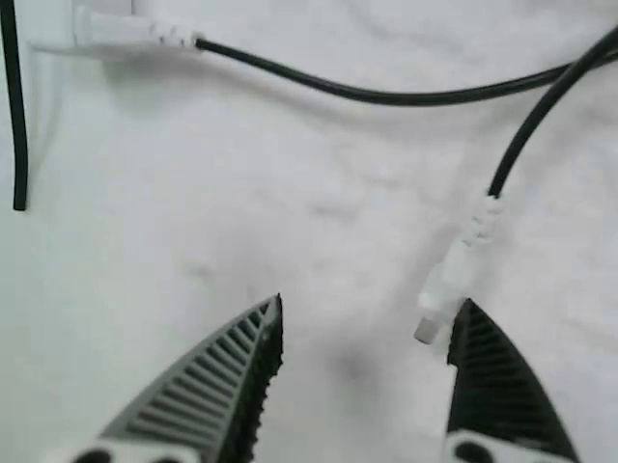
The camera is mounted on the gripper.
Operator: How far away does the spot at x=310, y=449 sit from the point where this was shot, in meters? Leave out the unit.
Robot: 0.190
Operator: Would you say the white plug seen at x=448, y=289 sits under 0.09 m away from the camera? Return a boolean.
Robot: False
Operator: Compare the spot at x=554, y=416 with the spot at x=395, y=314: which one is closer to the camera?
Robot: spot at x=554, y=416
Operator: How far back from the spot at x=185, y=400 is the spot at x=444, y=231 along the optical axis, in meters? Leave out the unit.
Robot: 0.052
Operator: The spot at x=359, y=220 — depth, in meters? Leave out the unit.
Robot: 0.151
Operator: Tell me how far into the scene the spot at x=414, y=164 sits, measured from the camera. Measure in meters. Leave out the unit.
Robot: 0.139
